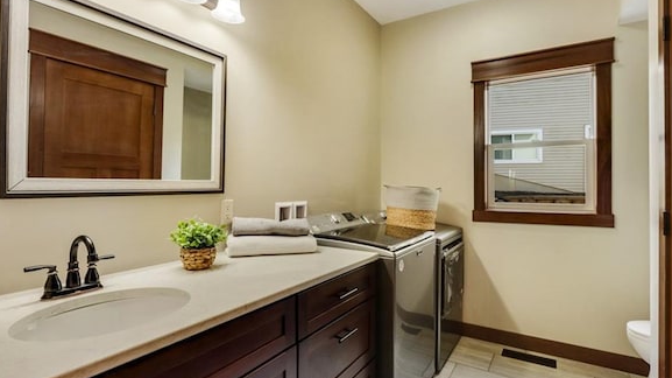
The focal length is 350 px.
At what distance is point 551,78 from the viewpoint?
103 inches

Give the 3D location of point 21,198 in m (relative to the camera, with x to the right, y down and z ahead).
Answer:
(-0.98, 0.03, 1.06)

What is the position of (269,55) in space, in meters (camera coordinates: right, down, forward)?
(-0.39, -0.77, 2.01)

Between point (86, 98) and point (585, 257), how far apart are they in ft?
9.80

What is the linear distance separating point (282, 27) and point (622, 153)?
7.69 feet

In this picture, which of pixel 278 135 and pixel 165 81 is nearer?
pixel 165 81

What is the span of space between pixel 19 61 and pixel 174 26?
61 cm

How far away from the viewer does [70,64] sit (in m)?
1.17

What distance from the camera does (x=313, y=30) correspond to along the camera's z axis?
93.9 inches

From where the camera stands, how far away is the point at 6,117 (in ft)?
3.37

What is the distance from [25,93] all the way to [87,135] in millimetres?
205

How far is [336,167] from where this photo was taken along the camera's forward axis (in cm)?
260

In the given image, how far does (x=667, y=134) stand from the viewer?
1202 millimetres

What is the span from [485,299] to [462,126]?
4.53ft

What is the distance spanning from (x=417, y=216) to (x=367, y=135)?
96 centimetres

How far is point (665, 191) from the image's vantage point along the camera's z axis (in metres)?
1.22

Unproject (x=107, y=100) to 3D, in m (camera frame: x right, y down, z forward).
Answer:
(-0.85, -0.33, 1.28)

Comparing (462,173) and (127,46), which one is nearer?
(127,46)

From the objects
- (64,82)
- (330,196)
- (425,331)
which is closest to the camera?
(64,82)

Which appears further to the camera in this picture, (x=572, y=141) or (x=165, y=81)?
(x=572, y=141)

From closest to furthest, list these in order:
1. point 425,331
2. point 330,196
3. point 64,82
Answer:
point 64,82 → point 425,331 → point 330,196

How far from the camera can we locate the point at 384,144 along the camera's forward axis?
319cm

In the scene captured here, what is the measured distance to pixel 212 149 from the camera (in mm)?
1656
